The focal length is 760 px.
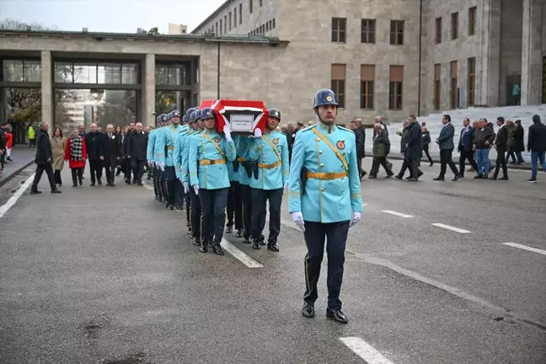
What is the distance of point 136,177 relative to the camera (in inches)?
970

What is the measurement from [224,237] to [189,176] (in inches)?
54.6

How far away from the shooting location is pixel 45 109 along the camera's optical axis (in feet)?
187

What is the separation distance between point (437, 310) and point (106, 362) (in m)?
3.17

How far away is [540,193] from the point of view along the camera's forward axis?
63.7ft

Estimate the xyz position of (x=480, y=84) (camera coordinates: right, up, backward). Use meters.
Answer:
(14.05, 6.58, -51.34)

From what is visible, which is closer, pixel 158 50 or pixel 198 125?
pixel 198 125

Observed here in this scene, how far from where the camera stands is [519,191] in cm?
1997

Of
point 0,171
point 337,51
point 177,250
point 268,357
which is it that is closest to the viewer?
point 268,357

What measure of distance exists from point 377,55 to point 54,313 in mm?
59206

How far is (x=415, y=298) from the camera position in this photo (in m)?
7.64

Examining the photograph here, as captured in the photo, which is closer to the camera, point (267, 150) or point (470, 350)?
point (470, 350)

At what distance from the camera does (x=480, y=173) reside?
82.2 feet

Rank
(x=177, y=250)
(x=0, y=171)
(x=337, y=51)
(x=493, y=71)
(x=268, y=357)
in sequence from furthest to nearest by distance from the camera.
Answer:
(x=337, y=51) > (x=493, y=71) > (x=0, y=171) > (x=177, y=250) > (x=268, y=357)

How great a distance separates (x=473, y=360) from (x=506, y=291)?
8.54 ft

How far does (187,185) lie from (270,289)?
3.77m

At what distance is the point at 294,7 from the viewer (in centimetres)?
6184

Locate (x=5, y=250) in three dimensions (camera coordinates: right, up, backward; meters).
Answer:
(-3.85, -0.99, -10.92)

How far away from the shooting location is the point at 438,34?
6128cm

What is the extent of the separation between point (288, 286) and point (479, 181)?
16.7 m

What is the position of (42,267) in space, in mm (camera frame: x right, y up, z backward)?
(-2894, -1074, -9531)

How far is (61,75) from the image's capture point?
67.4m

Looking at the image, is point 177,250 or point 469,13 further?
point 469,13
